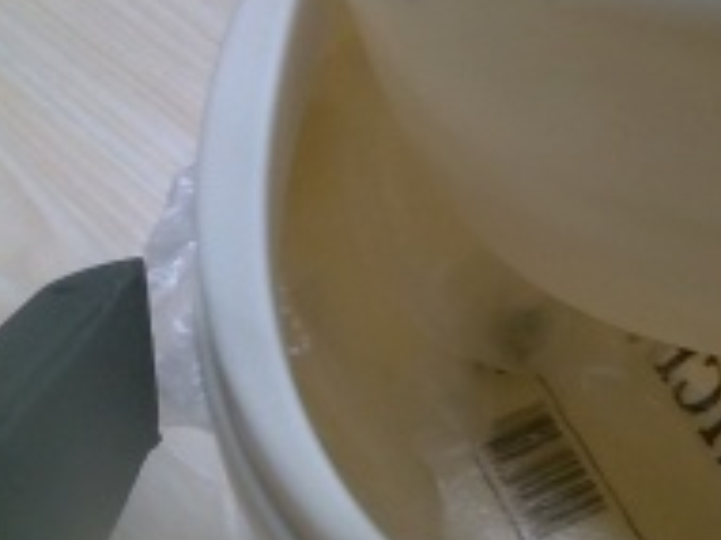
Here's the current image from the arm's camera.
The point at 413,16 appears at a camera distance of 9.0 cm.
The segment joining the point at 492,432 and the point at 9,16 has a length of 28.0 cm.
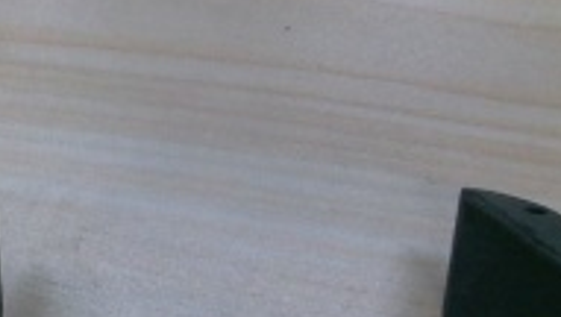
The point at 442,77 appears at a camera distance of 14.0 cm.
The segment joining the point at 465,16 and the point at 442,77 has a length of 1.8 cm.
